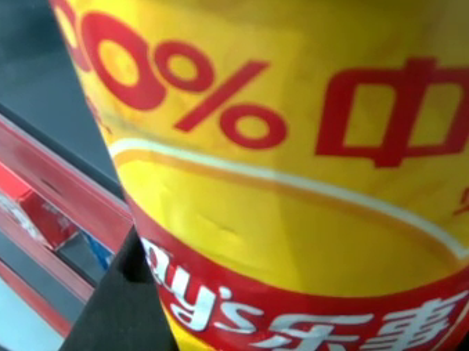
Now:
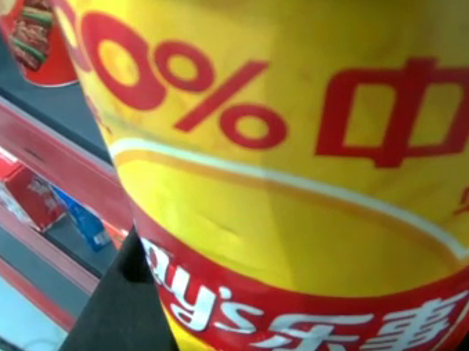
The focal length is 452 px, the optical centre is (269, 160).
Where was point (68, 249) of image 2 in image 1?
[79, 268]
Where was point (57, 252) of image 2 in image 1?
[68, 270]
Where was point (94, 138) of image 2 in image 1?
[110, 173]
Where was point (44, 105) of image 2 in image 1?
[62, 137]
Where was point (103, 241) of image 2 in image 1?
hidden
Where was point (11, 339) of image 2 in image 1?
out of view
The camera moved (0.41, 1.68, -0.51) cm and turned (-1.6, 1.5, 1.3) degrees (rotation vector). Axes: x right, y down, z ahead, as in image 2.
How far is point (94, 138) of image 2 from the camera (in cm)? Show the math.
Same point in image 1: (110, 173)
Lens distortion: small
Without the rotation = (110, 173) rotated by (1.6, -1.5, -1.3) degrees = (97, 164)
Shift in y = 164 - 138 = 26 px
Pixels from centre = 164 - 160 = 4 px
Depth = (focal length * move down - pixels from centre * move ahead) / shift = (452 * 1.68 - 4 * (-0.51)) / 26 = (759.36 - (-2.04)) / 26 = 761.4 / 26 = 29.3 cm
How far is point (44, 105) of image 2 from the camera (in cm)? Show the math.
Same point in image 1: (62, 137)
Lens distortion: small
Without the rotation = (62, 137) rotated by (1.6, -1.5, -1.3) degrees = (47, 129)
Shift in y = 129 - 105 = 24 px
Pixels from centre = 129 - 160 = -31 px
Depth = (focal length * move down - pixels from centre * move ahead) / shift = (452 * 1.68 - (-31) * (-0.51)) / 24 = (759.36 - 15.81) / 24 = 743.55 / 24 = 31.0 cm
